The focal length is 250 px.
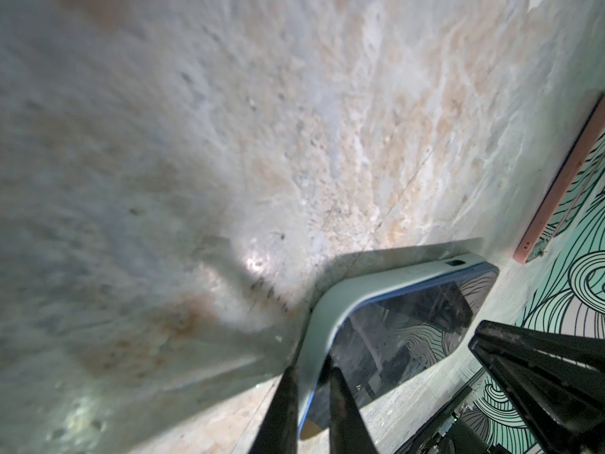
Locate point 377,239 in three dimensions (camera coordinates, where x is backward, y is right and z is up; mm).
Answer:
(-98, 29, -5)

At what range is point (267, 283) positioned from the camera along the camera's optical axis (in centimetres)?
7.5

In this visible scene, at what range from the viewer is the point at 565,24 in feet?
0.38

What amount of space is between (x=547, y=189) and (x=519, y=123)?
0.465 ft

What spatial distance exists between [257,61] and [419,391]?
30.7cm

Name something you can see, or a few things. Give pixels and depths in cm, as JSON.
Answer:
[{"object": "pale grey phone case", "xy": [331, 314], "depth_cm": 8.7}]

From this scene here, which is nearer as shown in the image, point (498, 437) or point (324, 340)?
point (324, 340)

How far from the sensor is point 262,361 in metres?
0.09

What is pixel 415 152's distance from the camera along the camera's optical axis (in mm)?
90

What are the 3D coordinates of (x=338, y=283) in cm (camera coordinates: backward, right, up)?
(-9.3, 1.3, -2.0)

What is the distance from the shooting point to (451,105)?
0.09 m

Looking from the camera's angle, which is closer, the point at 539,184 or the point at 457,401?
the point at 539,184

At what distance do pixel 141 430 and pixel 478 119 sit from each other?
15.5cm

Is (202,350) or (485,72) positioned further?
(485,72)

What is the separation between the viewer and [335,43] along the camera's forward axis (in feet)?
0.19

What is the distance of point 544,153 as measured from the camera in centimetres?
17.3

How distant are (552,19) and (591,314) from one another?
2.214ft

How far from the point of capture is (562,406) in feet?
0.47
